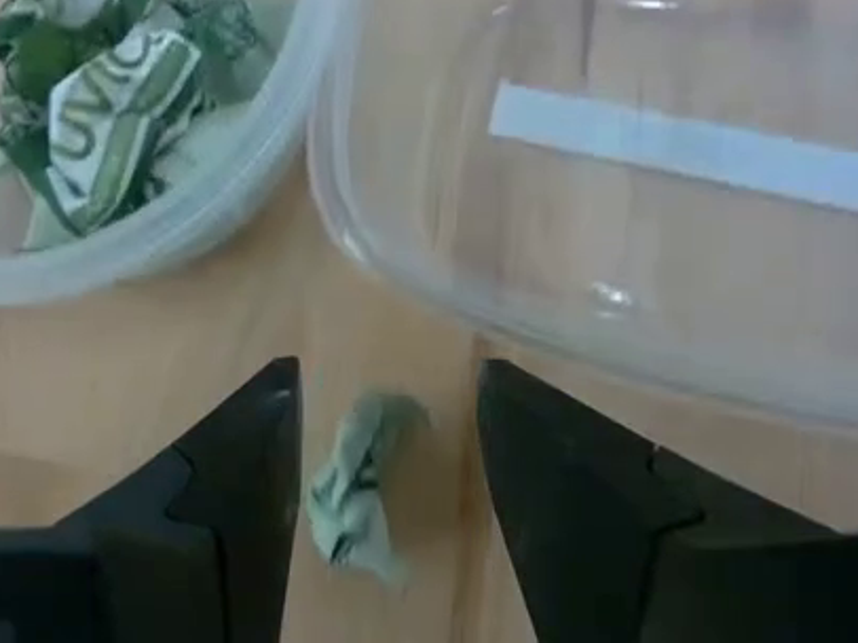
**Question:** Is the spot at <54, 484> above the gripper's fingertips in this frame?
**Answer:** no

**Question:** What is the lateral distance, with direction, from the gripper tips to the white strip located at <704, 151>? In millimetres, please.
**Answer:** 86 mm right

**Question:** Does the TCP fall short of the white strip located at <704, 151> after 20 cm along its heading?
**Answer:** no

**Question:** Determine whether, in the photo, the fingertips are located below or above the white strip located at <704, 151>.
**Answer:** below

